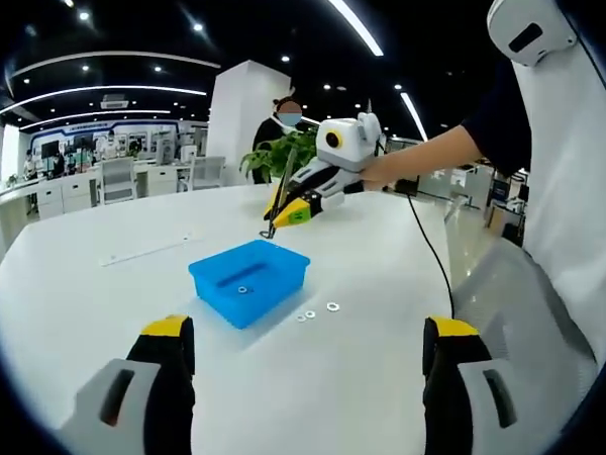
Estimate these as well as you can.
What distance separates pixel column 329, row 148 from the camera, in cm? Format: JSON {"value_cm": 28.3}
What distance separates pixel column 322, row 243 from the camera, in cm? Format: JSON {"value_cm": 57.5}
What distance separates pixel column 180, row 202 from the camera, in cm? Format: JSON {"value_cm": 80.7}
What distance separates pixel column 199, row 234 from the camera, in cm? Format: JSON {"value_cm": 53.0}
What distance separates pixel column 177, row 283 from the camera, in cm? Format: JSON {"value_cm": 31.8}
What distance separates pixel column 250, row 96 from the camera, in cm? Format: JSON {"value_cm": 290.9}
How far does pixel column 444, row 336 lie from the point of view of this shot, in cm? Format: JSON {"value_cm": 7.4}
